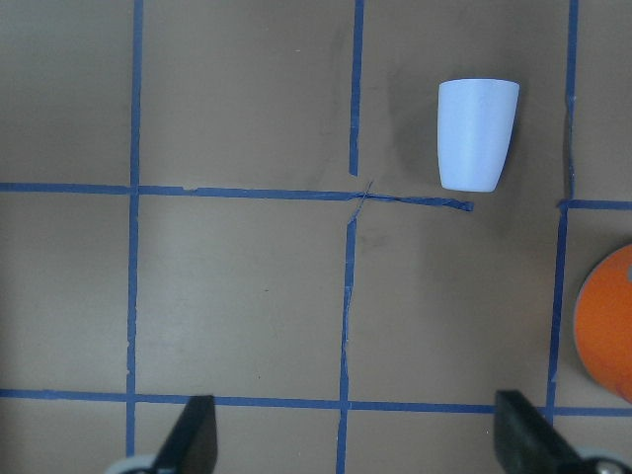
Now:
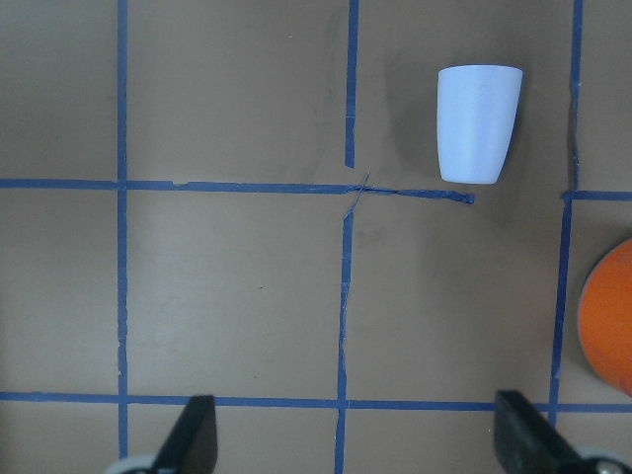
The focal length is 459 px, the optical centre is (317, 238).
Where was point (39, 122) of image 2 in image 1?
[56, 129]
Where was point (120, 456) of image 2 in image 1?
[127, 454]
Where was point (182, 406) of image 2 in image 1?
[183, 406]
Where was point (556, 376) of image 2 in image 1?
[553, 380]
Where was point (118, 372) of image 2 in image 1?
[127, 371]
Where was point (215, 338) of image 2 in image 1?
[222, 339]
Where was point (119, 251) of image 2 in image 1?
[131, 253]
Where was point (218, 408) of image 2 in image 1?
[221, 408]
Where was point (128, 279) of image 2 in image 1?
[139, 281]
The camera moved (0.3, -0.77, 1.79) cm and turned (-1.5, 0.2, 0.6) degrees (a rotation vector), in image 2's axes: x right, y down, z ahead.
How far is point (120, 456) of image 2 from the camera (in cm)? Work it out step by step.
In image 1: (127, 454)
Lens distortion: small
With the camera's turn undone = (127, 454) rotated by (1.5, -0.2, -0.6) degrees = (130, 442)
Parallax in y = 442 - 456 = -14 px
Pixels from centre = 442 - 238 = 204 px
Depth = (focal length * move down - pixels from centre * move ahead) / parallax = (459 * (-0.77) - 204 * 1.79) / (-14) = (-353.43 - 365.16) / (-14) = -718.59 / (-14) = 51.3 cm
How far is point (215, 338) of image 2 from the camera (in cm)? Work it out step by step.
In image 1: (222, 339)
Lens distortion: small
With the camera's turn undone = (222, 339) rotated by (1.5, -0.2, -0.6) degrees = (222, 328)
Parallax in y = 328 - 338 = -10 px
Pixels from centre = 328 - 238 = 90 px
Depth = (focal length * move down - pixels from centre * move ahead) / parallax = (459 * (-0.77) - 90 * 1.79) / (-10) = (-353.43 - 161.1) / (-10) = -514.53 / (-10) = 51.5 cm
